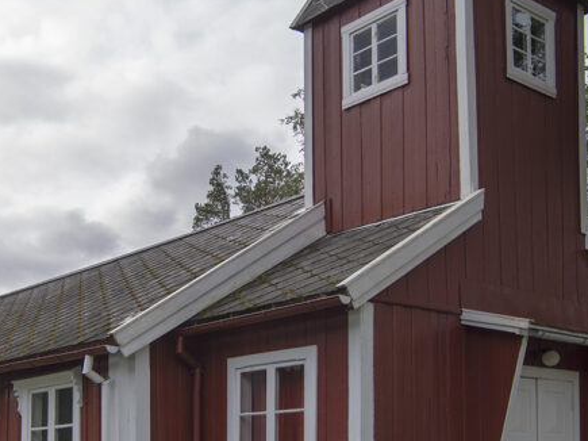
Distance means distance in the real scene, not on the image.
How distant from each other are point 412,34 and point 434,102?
0.82m

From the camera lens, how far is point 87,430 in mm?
8916

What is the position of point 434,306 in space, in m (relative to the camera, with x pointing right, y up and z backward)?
(1.22, -0.76, -8.46)

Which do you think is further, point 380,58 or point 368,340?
point 380,58

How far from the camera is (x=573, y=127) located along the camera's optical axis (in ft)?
35.2

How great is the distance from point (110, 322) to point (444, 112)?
12.6 feet

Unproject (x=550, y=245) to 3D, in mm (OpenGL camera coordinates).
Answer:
(2612, -262, -10033)

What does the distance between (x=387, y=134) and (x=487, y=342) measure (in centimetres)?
244

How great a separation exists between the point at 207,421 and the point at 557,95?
5.15 meters

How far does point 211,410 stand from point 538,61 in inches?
201

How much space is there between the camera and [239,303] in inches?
340

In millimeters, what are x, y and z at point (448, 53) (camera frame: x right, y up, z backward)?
(1485, 1622, -9503)

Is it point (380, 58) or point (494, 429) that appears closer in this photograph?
point (494, 429)

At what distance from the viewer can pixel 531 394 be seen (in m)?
9.60

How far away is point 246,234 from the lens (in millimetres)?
11049

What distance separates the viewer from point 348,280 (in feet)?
24.6

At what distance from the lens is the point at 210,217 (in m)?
31.9

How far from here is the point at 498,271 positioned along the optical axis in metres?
9.30

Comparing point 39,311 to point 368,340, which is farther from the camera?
point 39,311

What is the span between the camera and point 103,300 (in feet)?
36.0

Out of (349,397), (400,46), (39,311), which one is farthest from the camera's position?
(39,311)

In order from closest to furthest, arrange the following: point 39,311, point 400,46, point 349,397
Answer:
point 349,397 < point 400,46 < point 39,311

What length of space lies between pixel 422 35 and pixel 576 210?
2564 mm
